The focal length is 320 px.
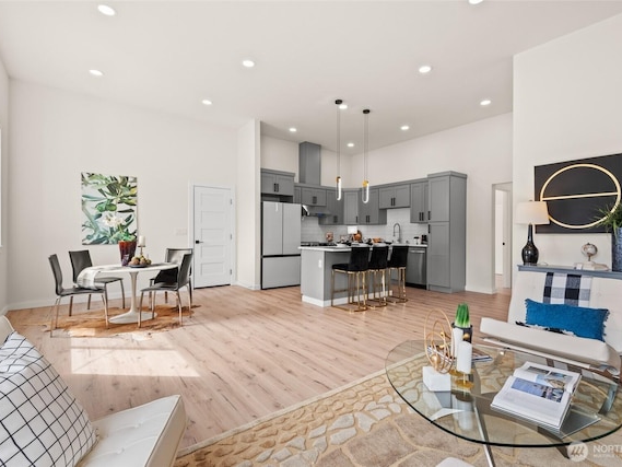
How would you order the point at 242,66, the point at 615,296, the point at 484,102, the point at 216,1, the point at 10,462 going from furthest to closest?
1. the point at 484,102
2. the point at 242,66
3. the point at 216,1
4. the point at 615,296
5. the point at 10,462

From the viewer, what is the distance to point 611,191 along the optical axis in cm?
325

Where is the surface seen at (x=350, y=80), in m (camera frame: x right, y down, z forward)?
(0.58, -2.23, 4.69)

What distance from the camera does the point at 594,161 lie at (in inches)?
132

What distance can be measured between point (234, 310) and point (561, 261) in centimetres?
427

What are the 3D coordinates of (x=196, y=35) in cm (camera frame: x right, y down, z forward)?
(-129, -223, 367)

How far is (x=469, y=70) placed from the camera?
14.2 feet

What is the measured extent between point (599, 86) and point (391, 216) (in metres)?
4.80

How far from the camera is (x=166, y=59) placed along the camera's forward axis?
165 inches

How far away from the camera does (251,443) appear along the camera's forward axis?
181cm

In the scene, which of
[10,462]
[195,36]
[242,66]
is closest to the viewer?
[10,462]

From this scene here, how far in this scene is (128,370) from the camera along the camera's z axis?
283 centimetres

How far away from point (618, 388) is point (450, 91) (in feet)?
15.1

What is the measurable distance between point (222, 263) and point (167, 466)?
5808 mm

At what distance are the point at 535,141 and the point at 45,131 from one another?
6896mm

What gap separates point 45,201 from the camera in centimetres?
507

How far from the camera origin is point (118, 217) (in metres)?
5.67

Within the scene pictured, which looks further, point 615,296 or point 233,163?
point 233,163

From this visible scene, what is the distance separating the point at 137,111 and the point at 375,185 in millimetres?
5374

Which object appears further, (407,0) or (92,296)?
(92,296)

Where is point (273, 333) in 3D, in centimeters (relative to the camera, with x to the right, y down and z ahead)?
(-43, 116, 377)

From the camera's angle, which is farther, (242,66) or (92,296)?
(92,296)

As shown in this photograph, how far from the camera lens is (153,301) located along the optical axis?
4.50 metres
